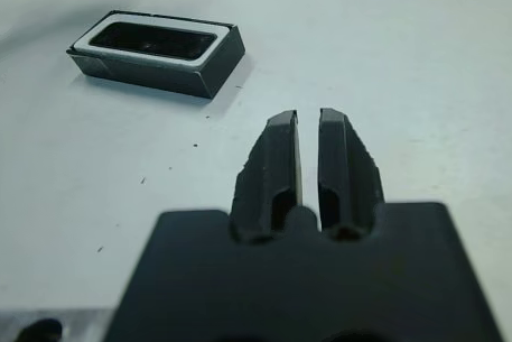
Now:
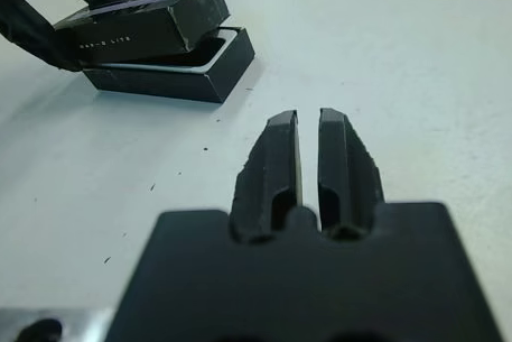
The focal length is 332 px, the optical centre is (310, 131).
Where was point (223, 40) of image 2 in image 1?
[215, 36]
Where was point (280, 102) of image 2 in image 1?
[270, 101]
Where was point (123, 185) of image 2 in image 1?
[114, 177]
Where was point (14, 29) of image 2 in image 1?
moved
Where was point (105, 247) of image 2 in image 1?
[98, 238]
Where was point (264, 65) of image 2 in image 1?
[254, 63]
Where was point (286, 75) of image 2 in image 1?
[275, 74]
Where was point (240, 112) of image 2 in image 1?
[229, 109]
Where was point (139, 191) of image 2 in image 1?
[130, 184]
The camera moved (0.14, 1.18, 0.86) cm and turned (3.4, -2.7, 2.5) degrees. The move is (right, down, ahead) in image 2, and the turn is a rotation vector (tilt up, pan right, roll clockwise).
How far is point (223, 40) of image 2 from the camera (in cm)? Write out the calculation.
Same point in image 1: (215, 36)
Lens distortion: small
Without the rotation = (215, 36) rotated by (-3.4, 2.7, -2.5) degrees = (229, 62)
Disparity in y = 62 − 40 = 22 px
Pixels from centre = 62 − 131 = -69 px
Depth = (focal length × move down − pixels from centre × move ahead) ÷ disparity = (332 × 1.18 − (-69) × 0.86) ÷ 22 = (391.76 − (-59.34)) ÷ 22 = 451.1 ÷ 22 = 20.5 cm
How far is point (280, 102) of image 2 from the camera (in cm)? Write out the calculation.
Same point in image 1: (270, 101)
Lens distortion: small
Without the rotation = (270, 101) rotated by (-3.4, 2.7, -2.5) degrees = (285, 122)
Disparity in y = 122 − 102 = 20 px
Pixels from centre = 122 − 131 = -9 px
Depth = (focal length × move down − pixels from centre × move ahead) ÷ disparity = (332 × 1.18 − (-9) × 0.86) ÷ 20 = (391.76 − (-7.74)) ÷ 20 = 399.5 ÷ 20 = 20.0 cm
